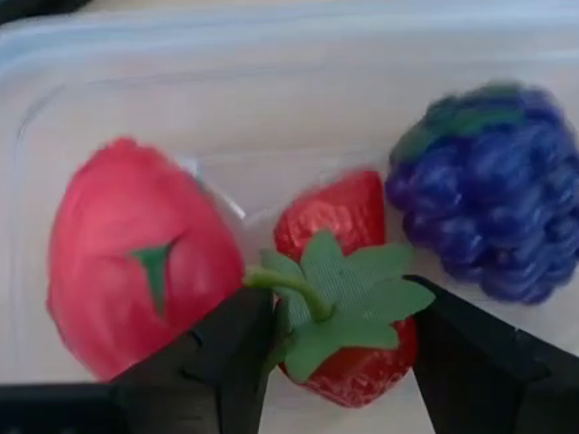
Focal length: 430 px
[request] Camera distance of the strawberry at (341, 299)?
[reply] 9.3 centimeters
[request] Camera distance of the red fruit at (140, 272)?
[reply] 9.0 centimeters
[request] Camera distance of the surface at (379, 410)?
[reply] 13.6 centimeters
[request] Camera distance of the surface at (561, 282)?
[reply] 11.2 centimeters
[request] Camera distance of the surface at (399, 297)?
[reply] 9.0 centimeters
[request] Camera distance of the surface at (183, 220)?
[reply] 9.6 centimeters
